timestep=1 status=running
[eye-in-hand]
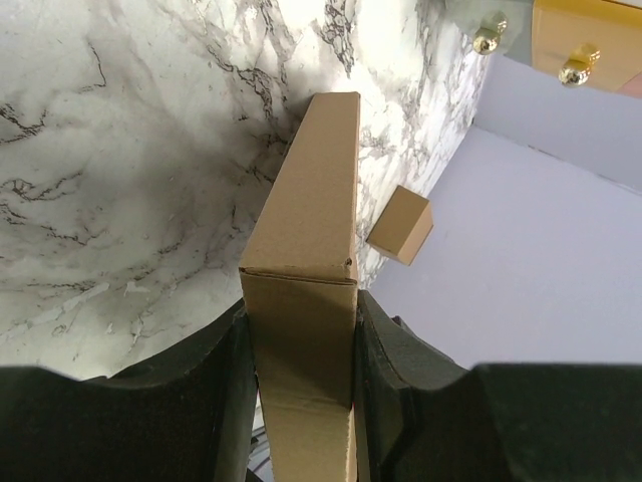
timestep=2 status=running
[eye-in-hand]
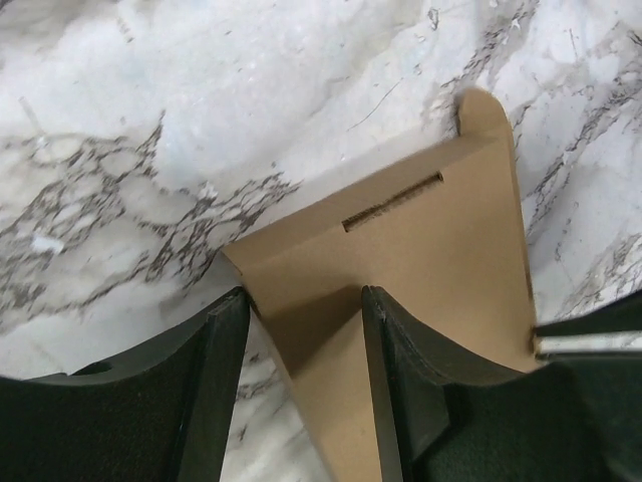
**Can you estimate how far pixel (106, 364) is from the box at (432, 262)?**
5.2 inches.

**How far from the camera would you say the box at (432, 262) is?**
6.8 inches.

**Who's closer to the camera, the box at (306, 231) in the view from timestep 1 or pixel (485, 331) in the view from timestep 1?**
The box at (306, 231) in the view from timestep 1.

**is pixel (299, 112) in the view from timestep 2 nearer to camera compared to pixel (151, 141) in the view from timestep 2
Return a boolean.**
False

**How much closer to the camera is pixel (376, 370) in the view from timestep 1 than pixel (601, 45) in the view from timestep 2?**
6.7 inches.

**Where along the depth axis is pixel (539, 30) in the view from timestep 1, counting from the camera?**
10.9 inches.

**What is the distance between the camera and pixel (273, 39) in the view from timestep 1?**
8.1 inches.

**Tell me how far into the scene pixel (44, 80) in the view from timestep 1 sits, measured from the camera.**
5.0 inches.

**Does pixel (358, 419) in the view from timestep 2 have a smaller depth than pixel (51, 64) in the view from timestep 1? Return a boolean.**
False

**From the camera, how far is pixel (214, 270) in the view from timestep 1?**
10.8 inches.

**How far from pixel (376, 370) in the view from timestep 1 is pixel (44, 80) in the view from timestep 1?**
5.5 inches.

